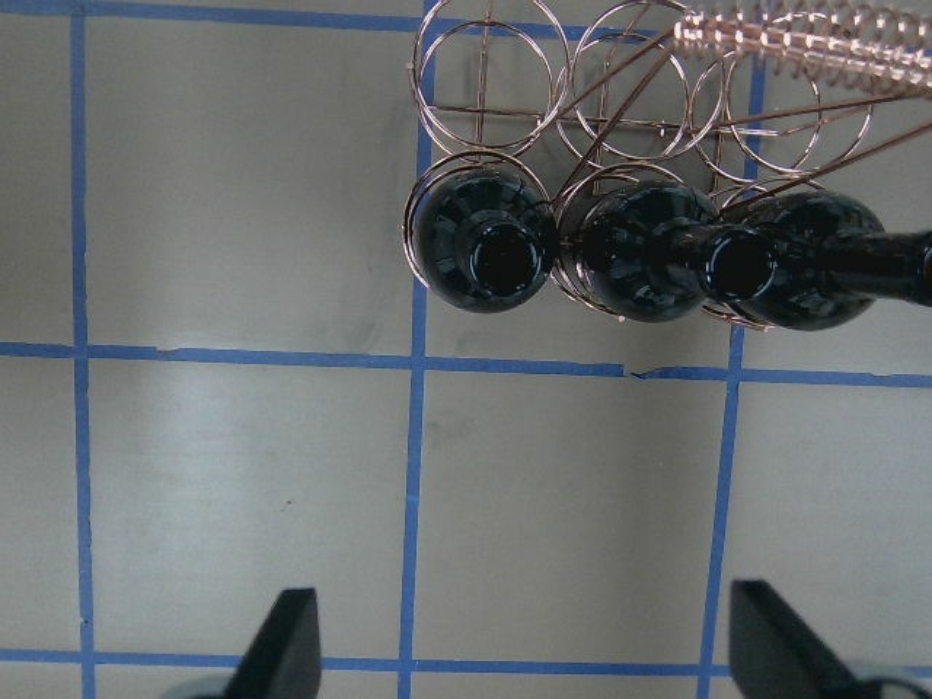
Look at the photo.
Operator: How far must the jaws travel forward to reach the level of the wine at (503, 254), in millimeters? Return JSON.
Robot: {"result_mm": 85}
